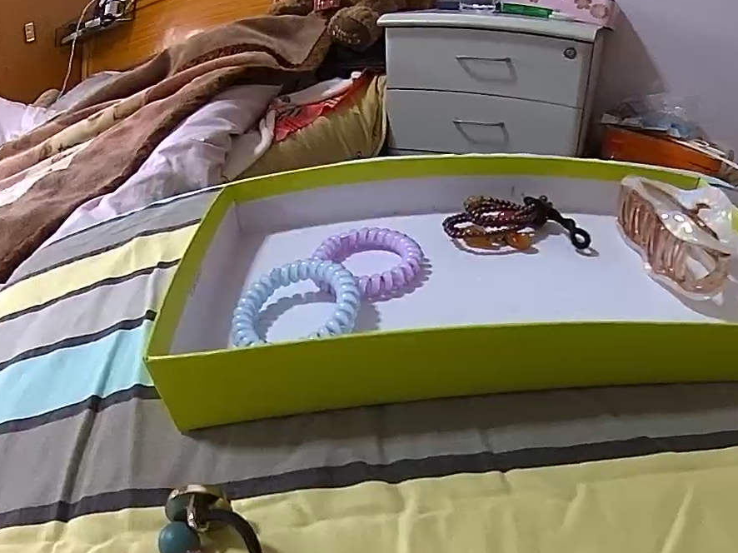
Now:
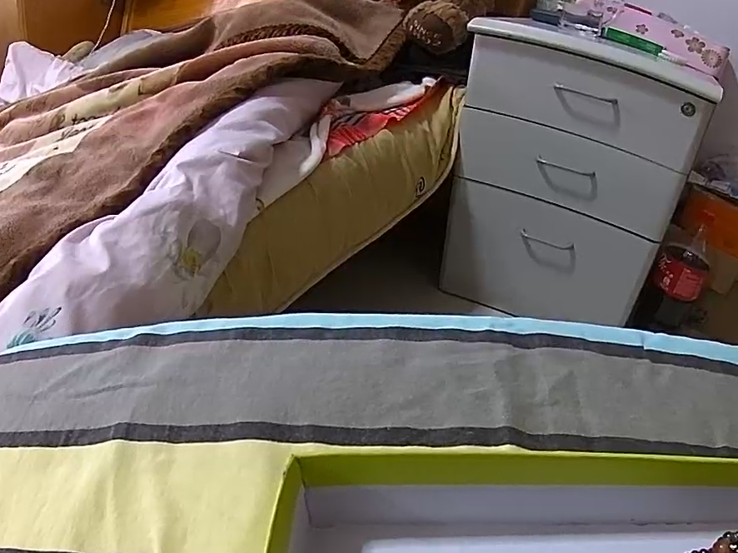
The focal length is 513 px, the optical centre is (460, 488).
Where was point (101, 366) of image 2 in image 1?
[127, 221]
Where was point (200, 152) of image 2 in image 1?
[174, 142]
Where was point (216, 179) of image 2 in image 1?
[189, 158]
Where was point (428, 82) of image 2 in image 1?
[355, 75]
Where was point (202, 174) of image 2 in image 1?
[178, 156]
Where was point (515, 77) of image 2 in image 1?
[423, 57]
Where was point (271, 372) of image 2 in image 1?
hidden
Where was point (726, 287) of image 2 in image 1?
hidden
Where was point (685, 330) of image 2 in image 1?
hidden
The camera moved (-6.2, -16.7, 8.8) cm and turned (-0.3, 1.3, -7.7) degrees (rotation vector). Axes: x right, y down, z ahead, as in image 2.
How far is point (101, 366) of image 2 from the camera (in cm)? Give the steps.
In image 1: (127, 221)
Lens distortion: too large to triangulate
Depth: about 17.1 cm
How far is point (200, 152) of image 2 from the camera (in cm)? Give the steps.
In image 1: (174, 142)
Lens distortion: too large to triangulate
Depth: about 37.7 cm
